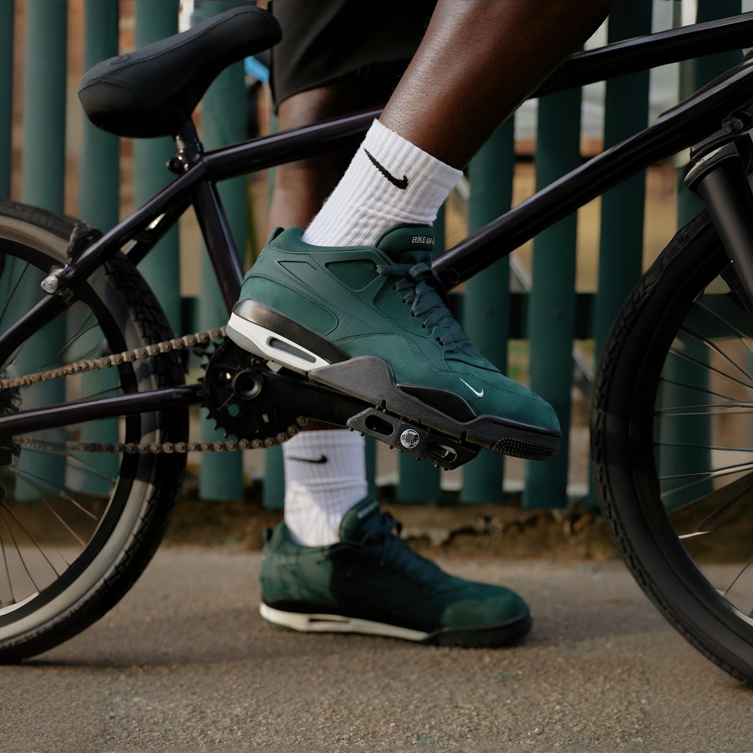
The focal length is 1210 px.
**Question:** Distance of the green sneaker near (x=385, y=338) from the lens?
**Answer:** about 1.087 m

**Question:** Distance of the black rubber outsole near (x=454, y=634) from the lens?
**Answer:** about 1.309 m

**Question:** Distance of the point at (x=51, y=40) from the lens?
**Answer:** about 1.597 m

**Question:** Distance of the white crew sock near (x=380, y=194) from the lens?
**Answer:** about 1.090 m

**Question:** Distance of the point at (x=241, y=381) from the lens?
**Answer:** about 1.178 m

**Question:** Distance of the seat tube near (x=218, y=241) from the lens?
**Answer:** about 1.224 m

